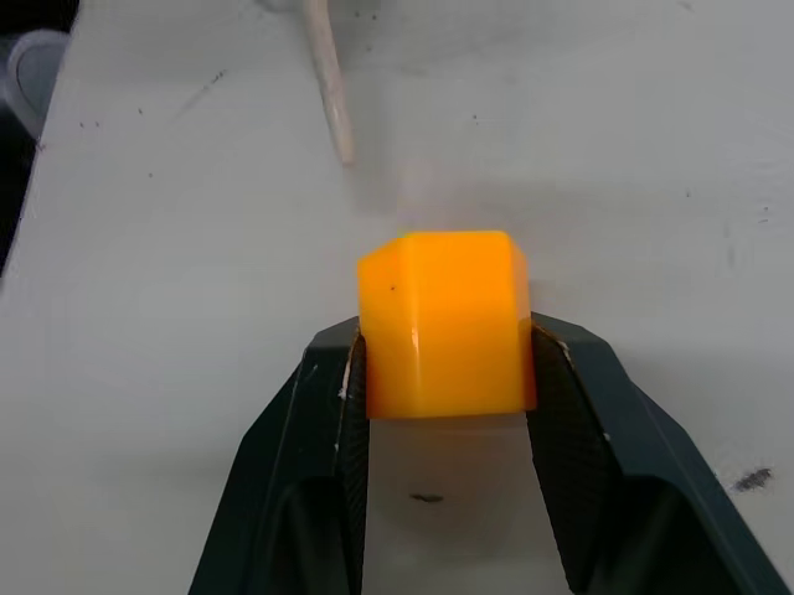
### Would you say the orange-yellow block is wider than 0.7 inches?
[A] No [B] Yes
B

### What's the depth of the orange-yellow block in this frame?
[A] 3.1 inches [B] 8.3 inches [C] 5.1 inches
A

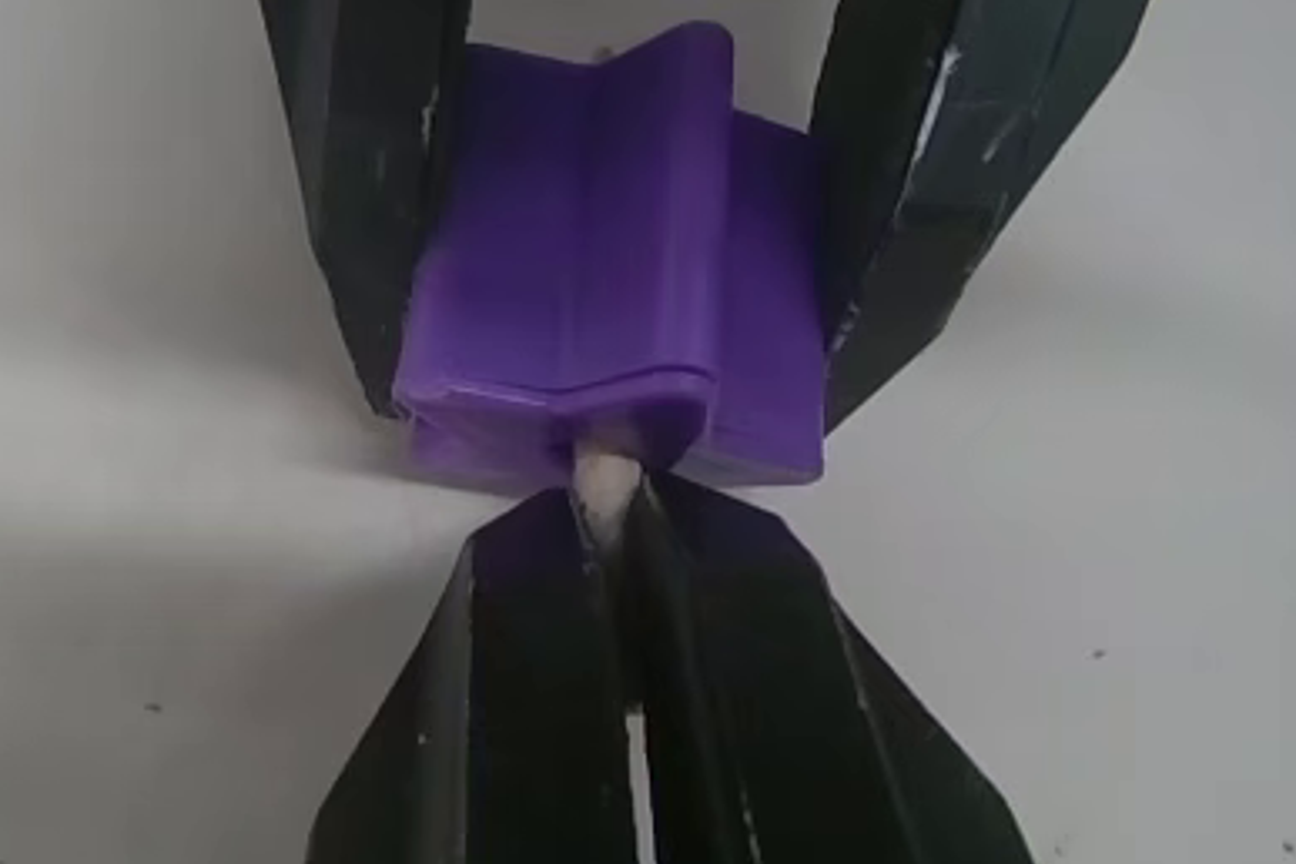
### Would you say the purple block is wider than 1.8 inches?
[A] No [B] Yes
A

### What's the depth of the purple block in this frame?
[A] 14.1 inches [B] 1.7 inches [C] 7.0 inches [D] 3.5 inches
D

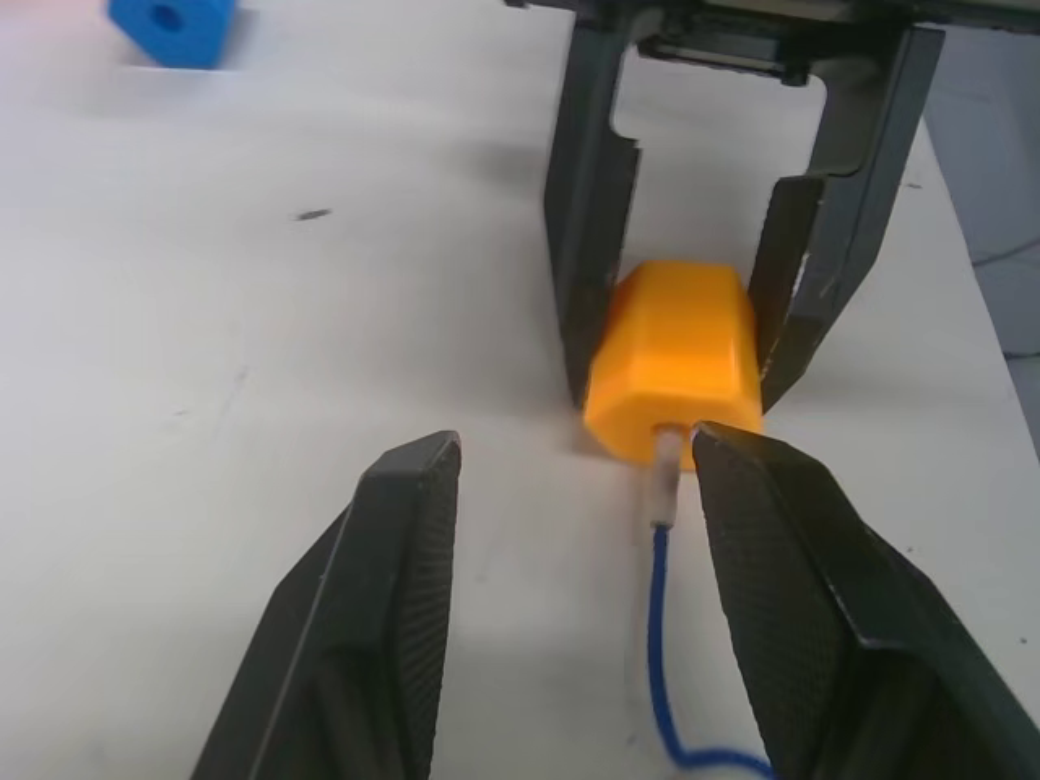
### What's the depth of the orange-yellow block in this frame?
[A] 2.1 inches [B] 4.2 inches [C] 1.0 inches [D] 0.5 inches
B

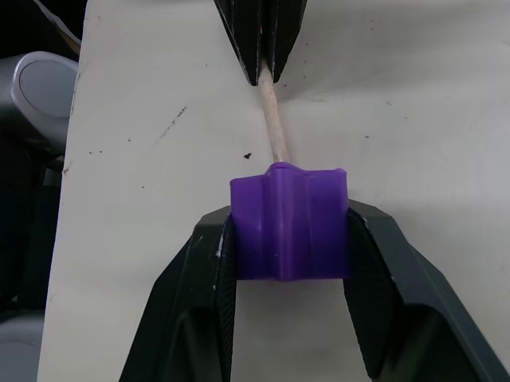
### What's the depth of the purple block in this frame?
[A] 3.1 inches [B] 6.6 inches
A

